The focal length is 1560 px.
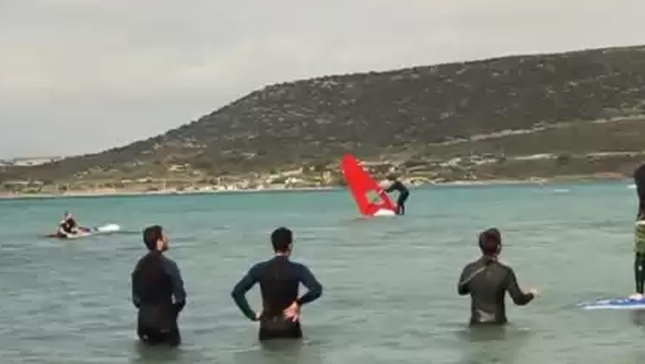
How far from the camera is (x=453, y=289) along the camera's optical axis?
2286 centimetres

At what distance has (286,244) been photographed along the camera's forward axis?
1379 cm

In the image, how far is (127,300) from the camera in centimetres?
2333

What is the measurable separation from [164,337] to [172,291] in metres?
1.32

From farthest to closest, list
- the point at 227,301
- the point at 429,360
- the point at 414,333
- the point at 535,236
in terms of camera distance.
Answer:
the point at 535,236 → the point at 227,301 → the point at 414,333 → the point at 429,360

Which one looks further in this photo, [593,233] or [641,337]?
[593,233]

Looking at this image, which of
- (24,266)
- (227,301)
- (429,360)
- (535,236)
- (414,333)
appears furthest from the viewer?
(535,236)

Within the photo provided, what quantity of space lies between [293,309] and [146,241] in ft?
5.89

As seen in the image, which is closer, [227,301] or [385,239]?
[227,301]

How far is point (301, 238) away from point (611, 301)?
89.8 feet

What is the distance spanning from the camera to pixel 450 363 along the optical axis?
13.8m

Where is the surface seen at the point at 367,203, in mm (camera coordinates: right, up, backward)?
(1586, -767, -54673)

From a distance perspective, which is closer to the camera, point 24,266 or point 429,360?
point 429,360

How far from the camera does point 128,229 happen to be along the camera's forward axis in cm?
5368

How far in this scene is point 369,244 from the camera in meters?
39.0

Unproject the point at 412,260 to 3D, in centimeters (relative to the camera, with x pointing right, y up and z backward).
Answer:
(179, -157, -3080)

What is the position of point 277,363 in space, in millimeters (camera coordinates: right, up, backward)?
(-419, -1684, -14470)

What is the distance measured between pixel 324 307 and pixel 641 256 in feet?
18.2

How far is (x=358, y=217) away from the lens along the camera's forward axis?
201 feet

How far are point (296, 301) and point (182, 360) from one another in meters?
1.27

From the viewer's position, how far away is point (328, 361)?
14461mm

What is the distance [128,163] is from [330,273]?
1689 inches

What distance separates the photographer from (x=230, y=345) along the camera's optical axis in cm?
1619
